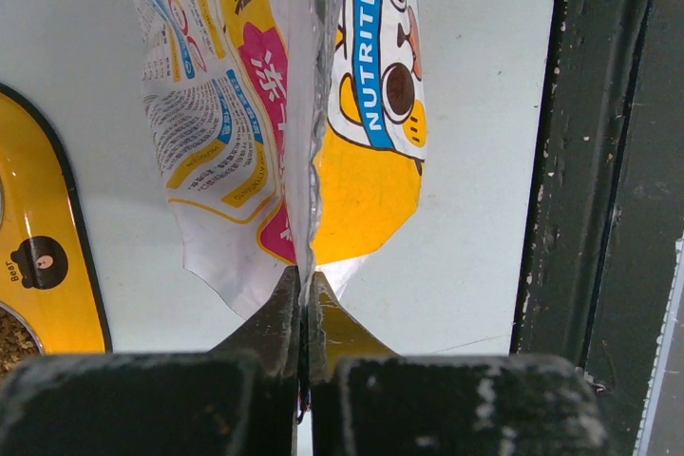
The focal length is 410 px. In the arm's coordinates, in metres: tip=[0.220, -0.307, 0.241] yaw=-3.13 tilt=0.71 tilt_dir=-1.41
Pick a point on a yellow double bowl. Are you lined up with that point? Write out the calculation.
Yellow double bowl: at (0, 275)
Spot straight below the gripper: (341, 201)
Offset right in the image ≈ -0.318 m
Offset up in the image ≈ -0.068 m
Image right, in the arm's axes = (cos(yaw), sin(yaw)) = (cos(-3.13), sin(-3.13)) = (-1.000, -0.012)
Image up, in the arm's axes = (-sin(yaw), cos(yaw)) = (0.012, -1.000)
Move = offset right · image right + offset up · image up = -0.318 · (-1.000, -0.012) + (-0.068) · (0.012, -1.000) = (0.317, 0.072) m
New position = tip + move = (0.220, -0.307) + (0.317, 0.072) = (0.537, -0.235) m
Length of the move = √(0.317² + 0.072²) = 0.325 m
Lined up (within 0.02 m)? 0.325 ≥ 0.02, so no
